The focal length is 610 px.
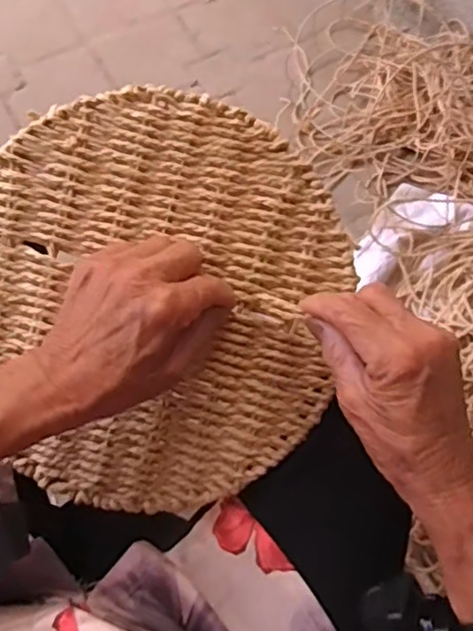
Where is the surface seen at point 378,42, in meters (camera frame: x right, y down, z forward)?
(0.304, -0.582, 1.248)

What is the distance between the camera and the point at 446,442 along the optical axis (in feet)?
1.112

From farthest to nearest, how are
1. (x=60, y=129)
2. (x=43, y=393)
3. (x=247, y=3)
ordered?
(x=247, y=3) > (x=60, y=129) > (x=43, y=393)

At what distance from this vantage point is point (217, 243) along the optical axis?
418mm

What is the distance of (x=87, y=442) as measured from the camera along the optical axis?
42.7 cm

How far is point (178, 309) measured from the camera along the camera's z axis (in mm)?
349

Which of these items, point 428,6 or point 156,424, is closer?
point 156,424

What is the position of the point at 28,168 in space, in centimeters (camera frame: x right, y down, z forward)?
(-14.3, -10.1, 40.2)

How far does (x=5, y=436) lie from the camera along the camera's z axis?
33.2 cm

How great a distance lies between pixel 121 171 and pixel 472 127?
948 millimetres

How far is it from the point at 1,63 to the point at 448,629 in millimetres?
1204

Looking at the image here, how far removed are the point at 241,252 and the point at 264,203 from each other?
38 millimetres

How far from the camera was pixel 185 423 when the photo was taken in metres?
0.431

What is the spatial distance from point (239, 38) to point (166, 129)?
3.137 feet

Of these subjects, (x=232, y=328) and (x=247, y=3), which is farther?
(x=247, y=3)

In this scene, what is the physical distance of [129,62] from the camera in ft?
3.941

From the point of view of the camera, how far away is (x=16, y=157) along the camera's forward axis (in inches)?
15.72

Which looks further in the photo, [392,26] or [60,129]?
[392,26]

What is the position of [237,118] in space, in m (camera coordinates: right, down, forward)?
(0.001, -0.137, 0.409)

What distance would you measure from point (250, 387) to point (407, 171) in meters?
0.838

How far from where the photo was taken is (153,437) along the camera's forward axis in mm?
430

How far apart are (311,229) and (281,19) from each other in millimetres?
1009

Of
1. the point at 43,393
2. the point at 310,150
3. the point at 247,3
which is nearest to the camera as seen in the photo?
the point at 43,393
